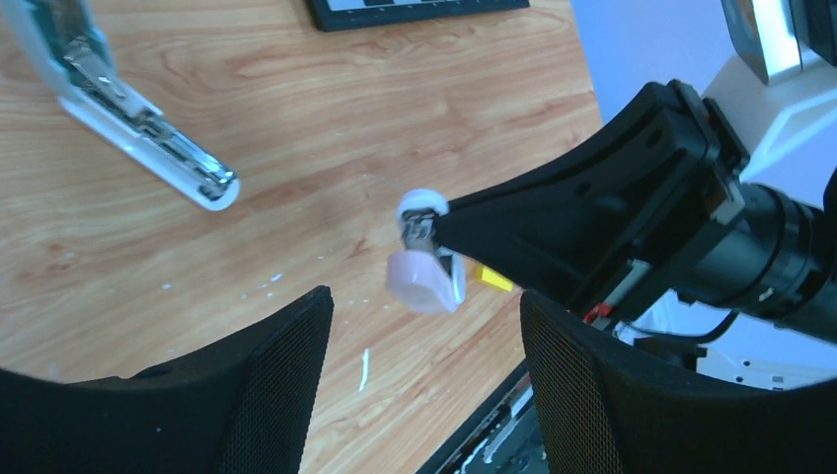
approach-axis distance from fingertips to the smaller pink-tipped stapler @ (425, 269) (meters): 0.030
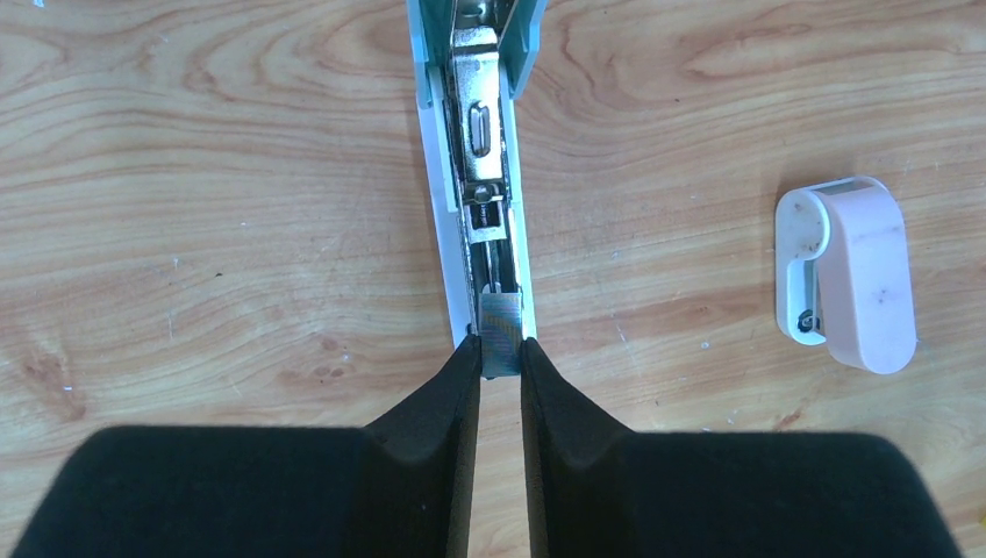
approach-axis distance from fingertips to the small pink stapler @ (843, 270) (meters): 0.030
